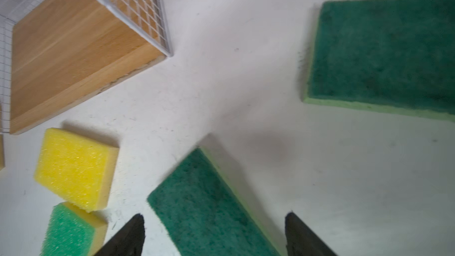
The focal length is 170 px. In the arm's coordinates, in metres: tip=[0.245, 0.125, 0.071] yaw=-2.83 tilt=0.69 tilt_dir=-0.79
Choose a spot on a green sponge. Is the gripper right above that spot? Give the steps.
Green sponge: at (223, 244)
Where the gripper would land: (233, 198)
Gap right in the image ≈ -0.010 m
Gap up in the image ≈ -0.035 m
Image right, in the arm's axes = (cos(yaw), sin(yaw)) = (cos(-2.83), sin(-2.83)) = (-0.952, -0.307)
Image up, in the arm's axes = (-sin(yaw), cos(yaw)) = (0.307, -0.952)
Move = gap right * image right + gap up * image up = -0.010 * (-0.952, -0.307) + (-0.035) * (0.307, -0.952) = (-0.001, 0.036) m
New position = tip + move = (0.245, 0.125) + (-0.001, 0.036) = (0.244, 0.161) m
Distance to move = sqrt((-0.001)^2 + 0.036^2) = 0.036 m
Lined up (within 0.02 m)? 0.036 >= 0.02, so no
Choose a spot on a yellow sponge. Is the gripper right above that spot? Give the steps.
Yellow sponge: at (76, 165)
Where the gripper would land: (233, 198)
Gap right in the image ≈ -0.187 m
Gap up in the image ≈ 0.020 m
Image right, in the arm's axes = (cos(yaw), sin(yaw)) = (cos(-2.83), sin(-2.83)) = (-0.952, -0.307)
Image up, in the arm's axes = (-sin(yaw), cos(yaw)) = (0.307, -0.952)
Move = gap right * image right + gap up * image up = -0.187 * (-0.952, -0.307) + 0.020 * (0.307, -0.952) = (0.184, 0.038) m
New position = tip + move = (0.245, 0.125) + (0.184, 0.038) = (0.429, 0.163) m
Distance to move = sqrt(0.184^2 + 0.038^2) = 0.188 m
Lined up (within 0.02 m)? 0.188 >= 0.02, so no
